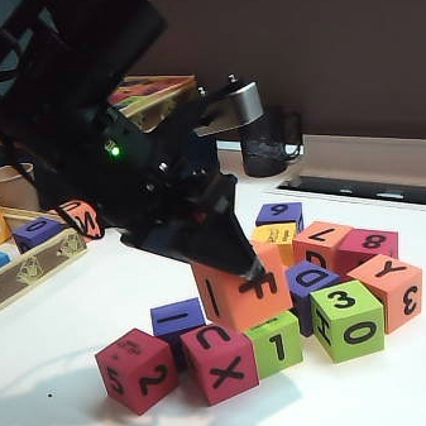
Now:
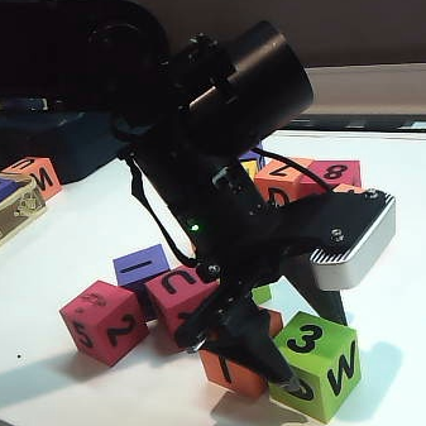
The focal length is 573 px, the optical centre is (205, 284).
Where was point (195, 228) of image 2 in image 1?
moved
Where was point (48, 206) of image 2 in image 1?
[89, 248]
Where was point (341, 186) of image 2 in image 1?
[379, 257]
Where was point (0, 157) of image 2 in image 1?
[48, 198]
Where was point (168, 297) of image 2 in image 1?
[202, 352]
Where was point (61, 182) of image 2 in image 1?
[102, 227]
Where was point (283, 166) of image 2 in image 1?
[323, 230]
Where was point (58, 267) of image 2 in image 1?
[94, 309]
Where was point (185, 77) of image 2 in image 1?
moved
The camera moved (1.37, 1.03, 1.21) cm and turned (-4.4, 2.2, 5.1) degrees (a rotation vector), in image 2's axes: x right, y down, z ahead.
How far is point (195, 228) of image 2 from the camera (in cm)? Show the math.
In image 1: it moved, so can't triangulate
Depth by eye ≈ 36.5 cm
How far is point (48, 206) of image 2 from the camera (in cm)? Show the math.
In image 1: (89, 248)
Lens distortion: small
Corrected for the turn = (89, 248) rotated by (4.4, -2.2, -5.1) degrees = (60, 215)
Parallax in x = 60 - 48 = 12 px
Pixels from centre = 60 - 205 = -145 px
Depth = (focal length · move right - pixels from centre · move ahead) / parallax = (573 · 1.37 - (-145) · 1.21) / 12 = (785.01 - (-175.45)) / 12 = 960.46 / 12 = 80.0 cm
